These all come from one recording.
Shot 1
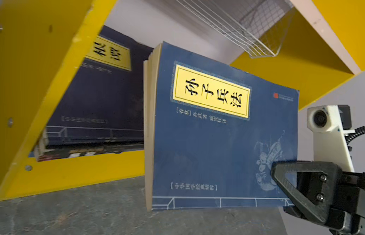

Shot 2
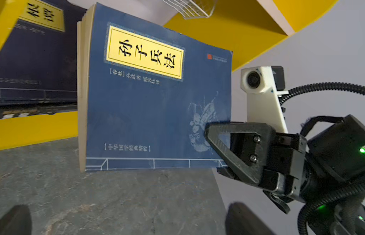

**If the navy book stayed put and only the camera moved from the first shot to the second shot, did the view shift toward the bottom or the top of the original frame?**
The bottom.

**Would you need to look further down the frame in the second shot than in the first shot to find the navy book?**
No.

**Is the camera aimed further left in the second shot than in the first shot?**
No.

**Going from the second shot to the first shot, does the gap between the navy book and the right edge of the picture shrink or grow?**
Shrink.

